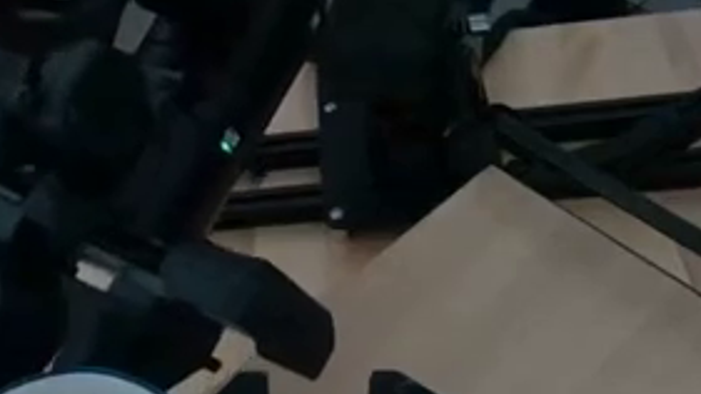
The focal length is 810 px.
(1) Check whether the distance from the camera to the spot at column 43, row 113 is below 5.2 inches.
Solution: No
(2) is the spot at column 457, row 297 behind the spot at column 148, row 283 depth-wise
Solution: Yes
(3) Compared to the spot at column 113, row 96, how much farther from the lens is the spot at column 674, row 63?
Solution: About 16.5 inches
